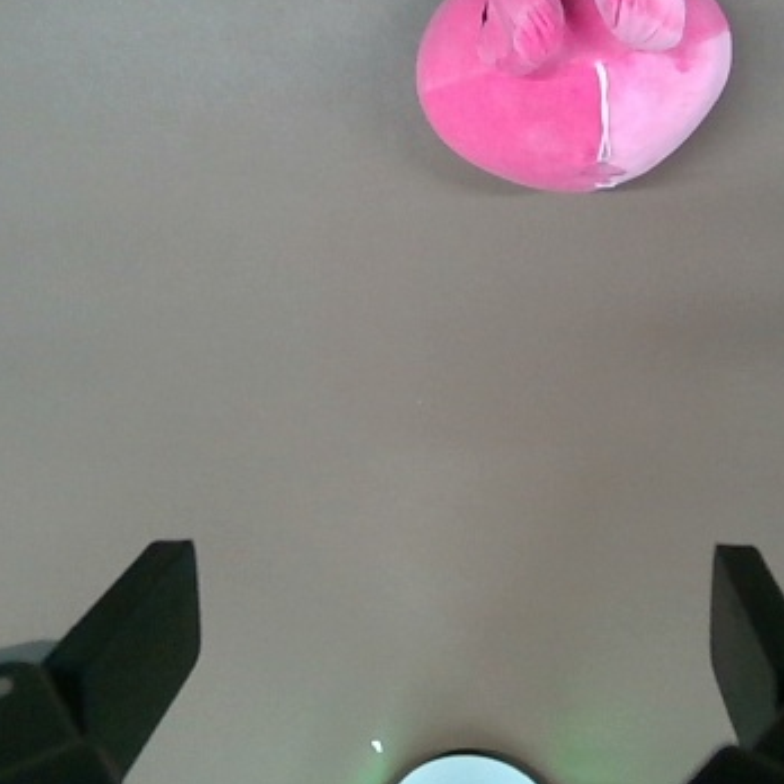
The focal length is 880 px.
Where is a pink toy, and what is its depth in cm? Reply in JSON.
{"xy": [575, 59], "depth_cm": 46.5}
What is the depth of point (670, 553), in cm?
67.9
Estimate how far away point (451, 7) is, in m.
0.507
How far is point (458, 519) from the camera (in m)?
0.680
